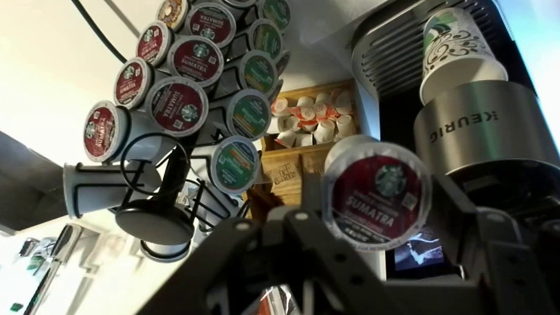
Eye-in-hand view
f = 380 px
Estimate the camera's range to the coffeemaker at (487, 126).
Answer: 11.6 inches
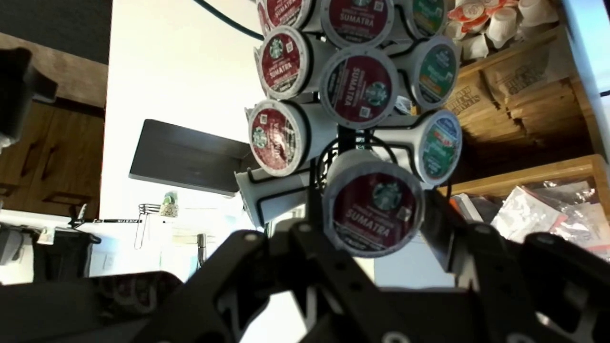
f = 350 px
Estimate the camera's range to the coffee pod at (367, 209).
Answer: 6.2 inches
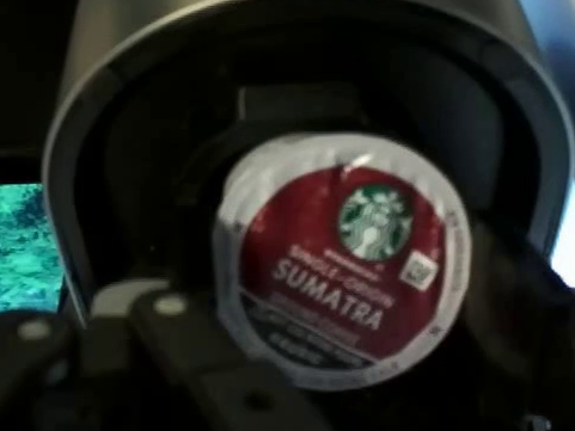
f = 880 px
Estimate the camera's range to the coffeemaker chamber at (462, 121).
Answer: 7.4 inches
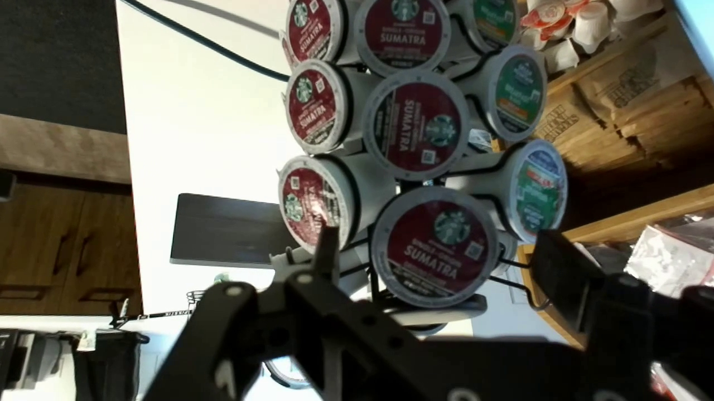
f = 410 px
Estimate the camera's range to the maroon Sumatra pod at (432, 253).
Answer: 6.3 inches
